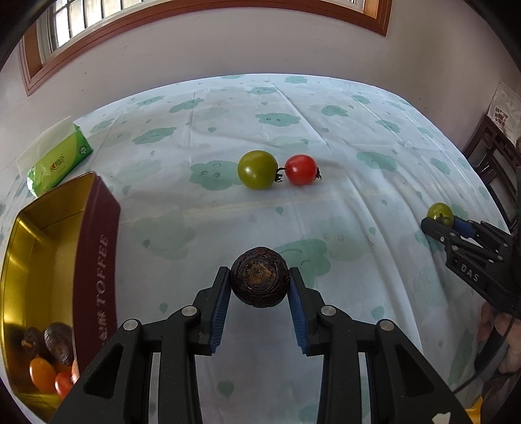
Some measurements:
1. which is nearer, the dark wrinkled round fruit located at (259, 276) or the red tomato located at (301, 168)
Depth-wise, of the dark wrinkled round fruit located at (259, 276) and the red tomato located at (301, 168), the nearer is the dark wrinkled round fruit.
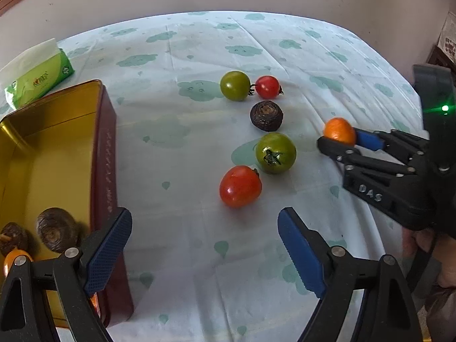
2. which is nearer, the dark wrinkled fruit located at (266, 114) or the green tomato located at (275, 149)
Depth-wise, of the dark wrinkled fruit located at (266, 114) and the green tomato located at (275, 149), the nearer is the green tomato.
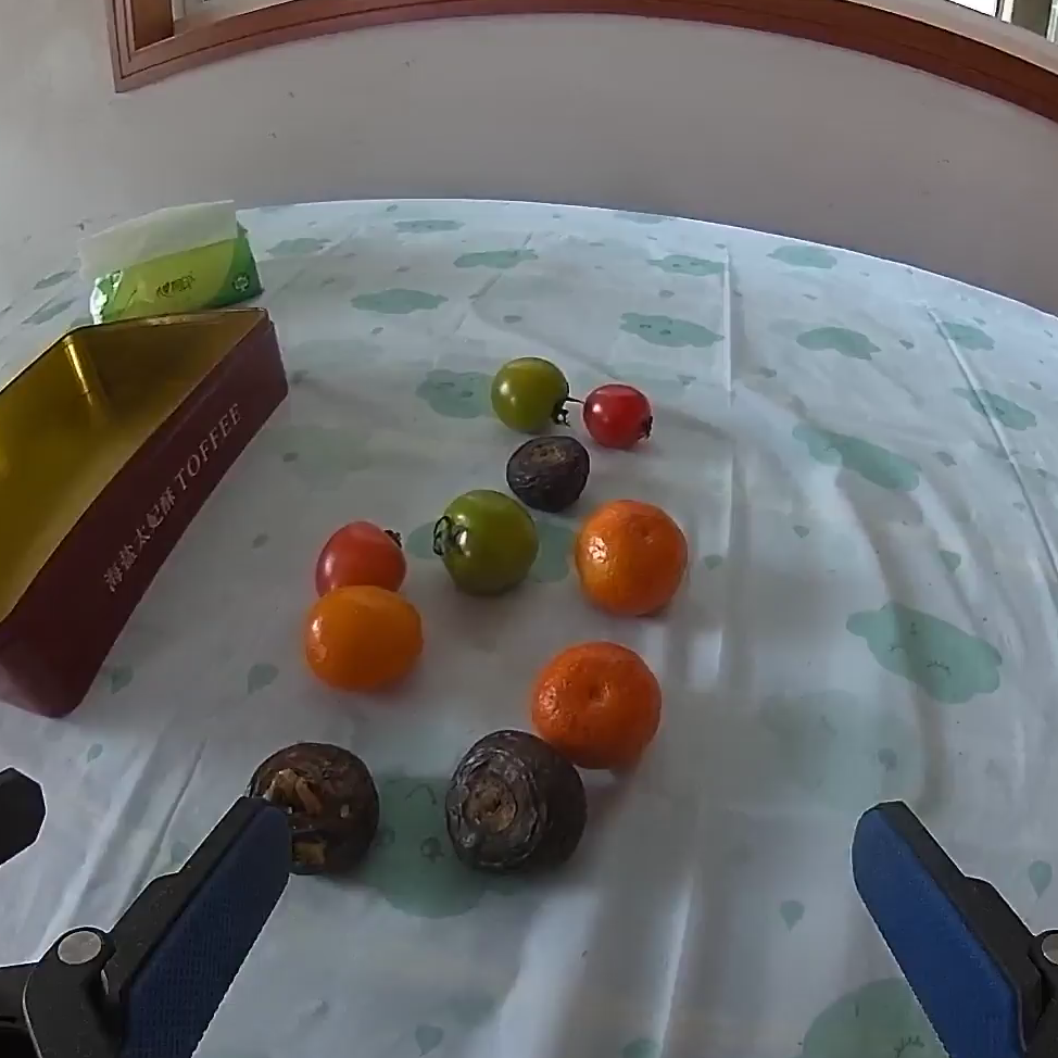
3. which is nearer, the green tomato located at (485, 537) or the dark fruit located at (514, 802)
Depth-wise, of the green tomato located at (485, 537) and the dark fruit located at (514, 802), the nearer is the dark fruit.
